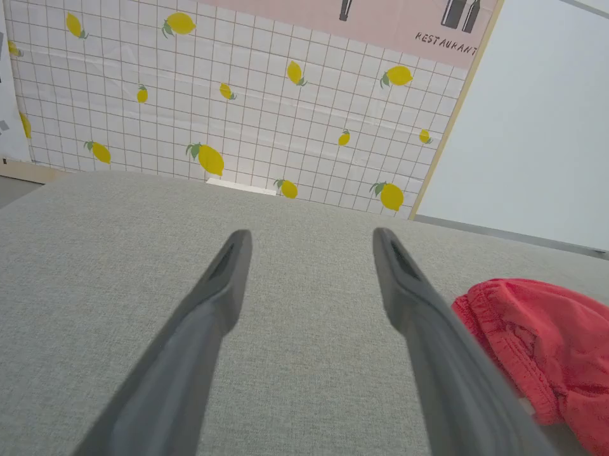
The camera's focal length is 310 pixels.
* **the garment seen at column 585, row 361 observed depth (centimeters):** 21.4
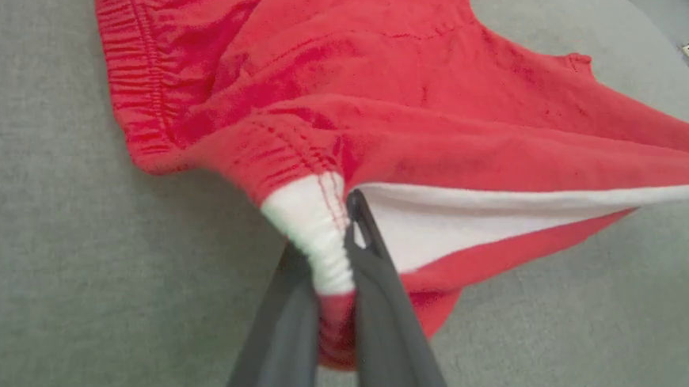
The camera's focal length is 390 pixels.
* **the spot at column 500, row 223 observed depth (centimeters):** 16.7
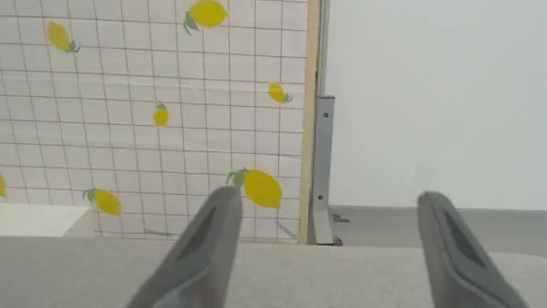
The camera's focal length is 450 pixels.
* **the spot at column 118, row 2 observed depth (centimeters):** 84.8
